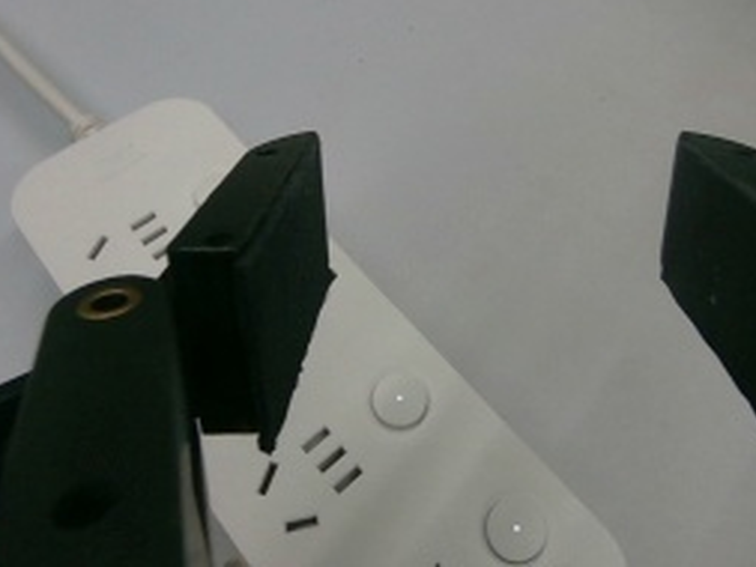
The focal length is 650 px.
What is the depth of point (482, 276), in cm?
22.1
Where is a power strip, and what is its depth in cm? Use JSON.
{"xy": [401, 481], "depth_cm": 15.6}
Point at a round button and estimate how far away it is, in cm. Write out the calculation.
Position in the image: (515, 517)
Endpoints: (485, 528), (545, 528)
Apparent span = 545 - 485 = 60 px
True span ≈ 1.4 cm
Depth = focal length * true span / apparent span = 650 * 1.4 / 60 = 15.2 cm
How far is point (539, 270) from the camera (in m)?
0.224
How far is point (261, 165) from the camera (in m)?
0.097
